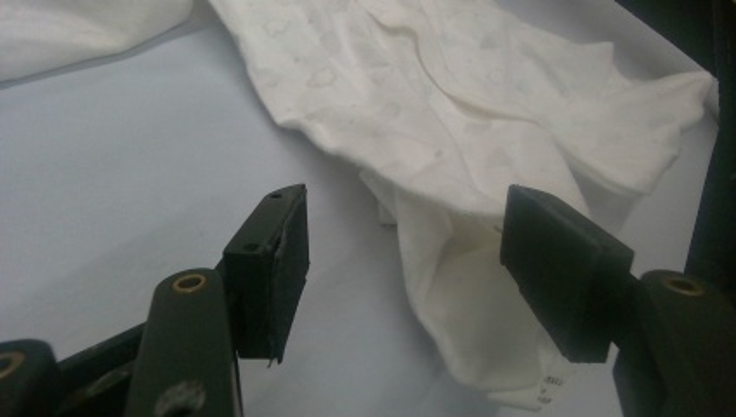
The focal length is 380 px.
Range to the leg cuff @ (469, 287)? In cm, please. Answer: 13.7cm
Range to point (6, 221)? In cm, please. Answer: 12.5cm
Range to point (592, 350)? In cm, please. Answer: 7.5cm
